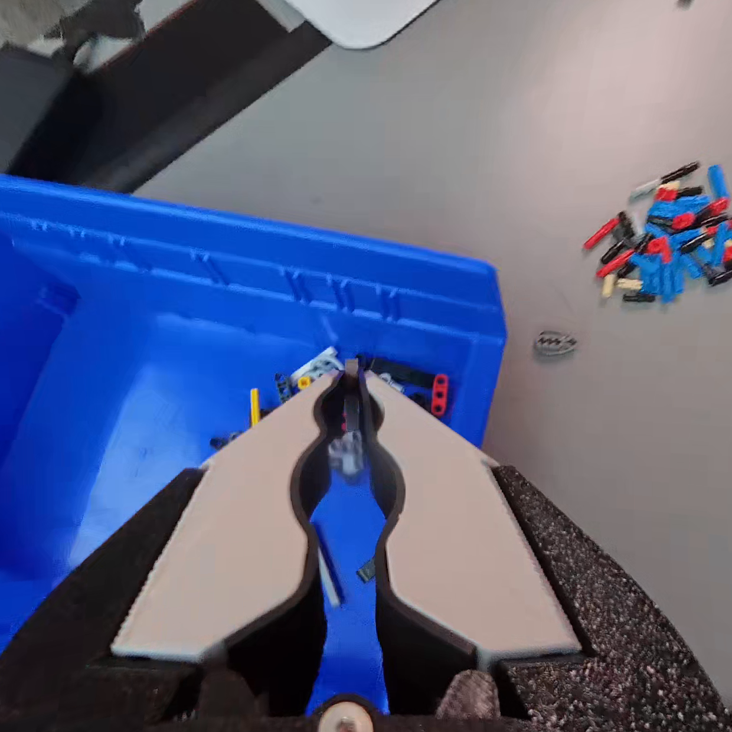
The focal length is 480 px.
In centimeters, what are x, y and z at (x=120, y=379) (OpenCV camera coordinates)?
(-15.7, 1.2, 30.5)

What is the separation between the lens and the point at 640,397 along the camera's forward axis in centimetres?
26.2

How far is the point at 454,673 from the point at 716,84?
0.393 metres

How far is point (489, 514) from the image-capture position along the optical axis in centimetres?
8.3

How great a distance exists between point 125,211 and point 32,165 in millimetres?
199

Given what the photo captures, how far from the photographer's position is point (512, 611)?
6.5cm

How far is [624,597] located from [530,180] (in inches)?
11.69

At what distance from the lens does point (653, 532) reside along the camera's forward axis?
23.7 centimetres

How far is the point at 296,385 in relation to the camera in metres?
0.285

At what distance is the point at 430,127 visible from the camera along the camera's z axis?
1.119 ft

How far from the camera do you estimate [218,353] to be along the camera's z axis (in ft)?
0.994

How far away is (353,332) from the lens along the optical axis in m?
0.265

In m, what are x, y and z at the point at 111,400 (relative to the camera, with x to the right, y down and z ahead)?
(-0.161, 0.025, 0.301)

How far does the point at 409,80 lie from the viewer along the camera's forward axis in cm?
35.6

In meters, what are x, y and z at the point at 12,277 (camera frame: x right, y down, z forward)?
(-0.207, -0.049, 0.287)
